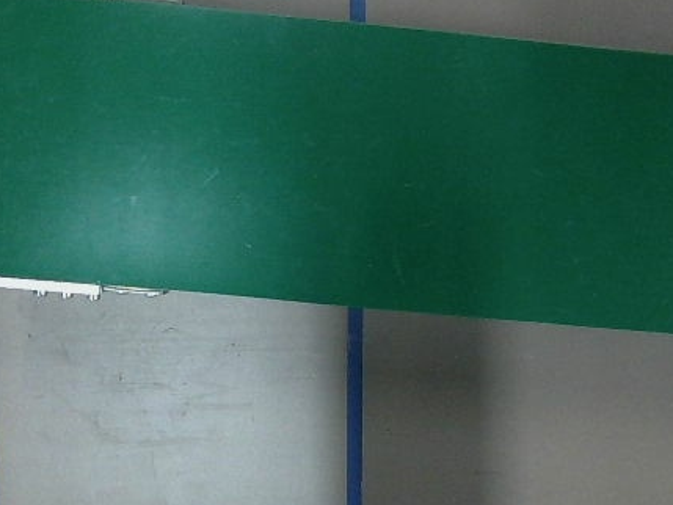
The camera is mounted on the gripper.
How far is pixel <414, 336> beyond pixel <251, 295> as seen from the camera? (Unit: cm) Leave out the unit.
8.0

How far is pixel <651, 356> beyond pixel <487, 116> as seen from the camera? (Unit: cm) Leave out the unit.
8.0

